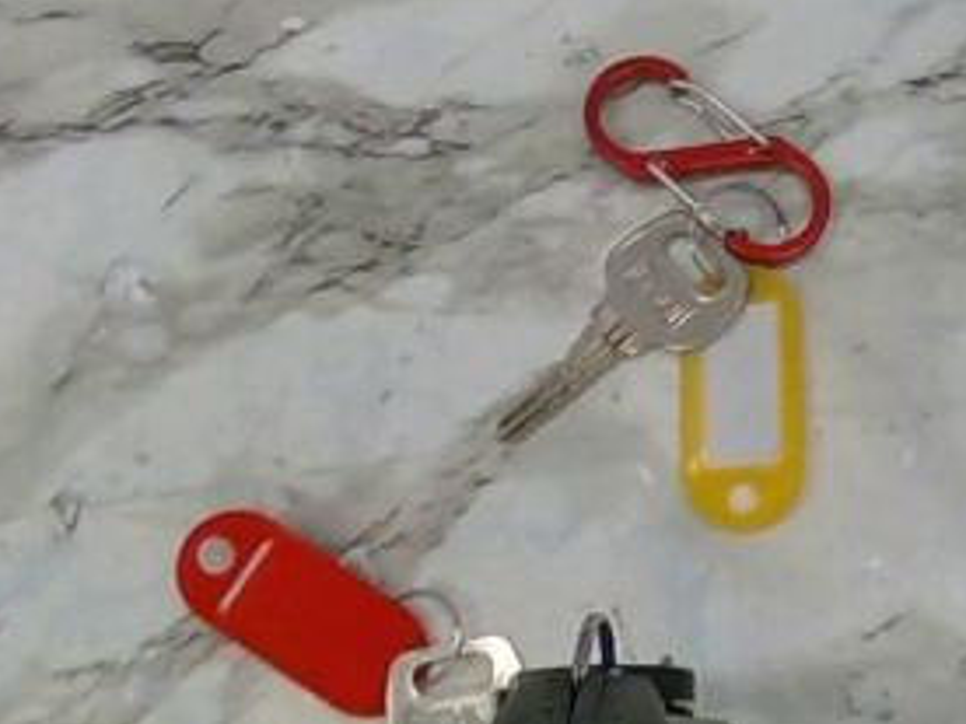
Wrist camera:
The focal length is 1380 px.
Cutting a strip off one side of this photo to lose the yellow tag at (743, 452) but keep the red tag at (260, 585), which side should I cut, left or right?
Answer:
Right
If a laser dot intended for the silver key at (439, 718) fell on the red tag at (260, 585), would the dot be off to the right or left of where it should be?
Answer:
Left
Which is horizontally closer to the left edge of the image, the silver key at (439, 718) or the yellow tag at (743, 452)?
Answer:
The silver key
